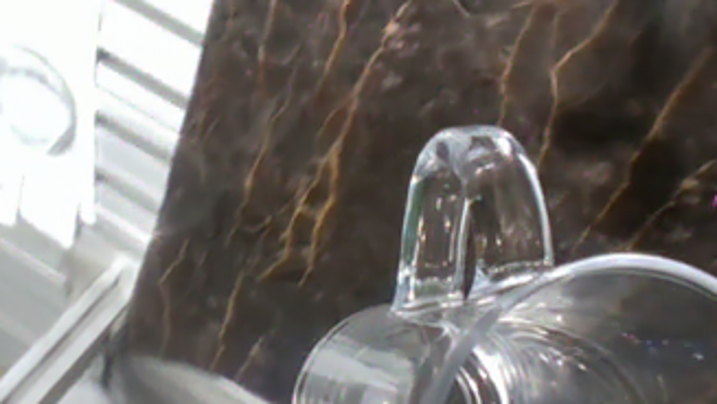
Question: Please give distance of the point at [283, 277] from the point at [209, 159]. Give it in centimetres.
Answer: roughly 8.5cm

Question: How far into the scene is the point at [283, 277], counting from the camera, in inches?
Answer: roughly 23.2in

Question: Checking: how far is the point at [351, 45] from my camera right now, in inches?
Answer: roughly 19.0in

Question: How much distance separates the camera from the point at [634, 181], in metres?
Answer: roughly 0.461m

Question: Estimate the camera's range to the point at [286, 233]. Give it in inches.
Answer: roughly 22.4in

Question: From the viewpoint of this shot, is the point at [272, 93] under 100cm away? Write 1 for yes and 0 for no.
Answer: 1

